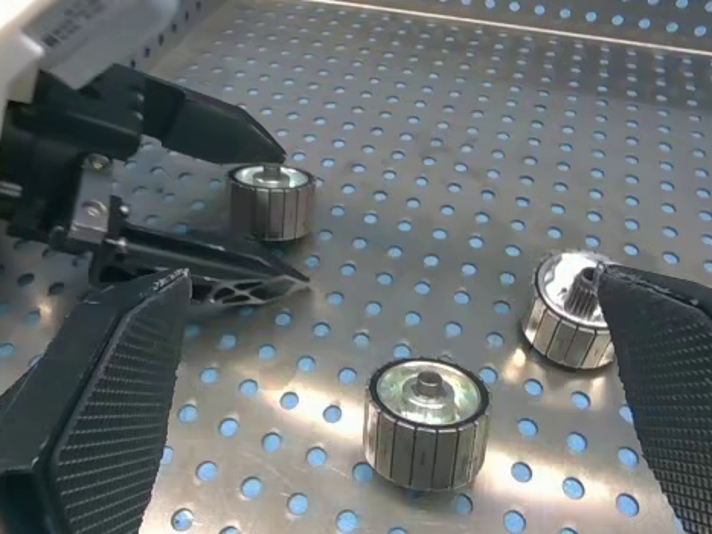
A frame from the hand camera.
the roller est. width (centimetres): 3.7
